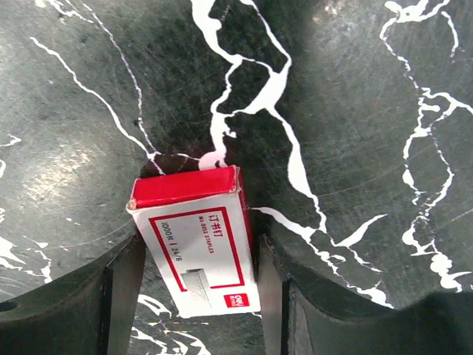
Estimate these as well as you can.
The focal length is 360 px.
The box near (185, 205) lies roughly 3cm from the fingertips.
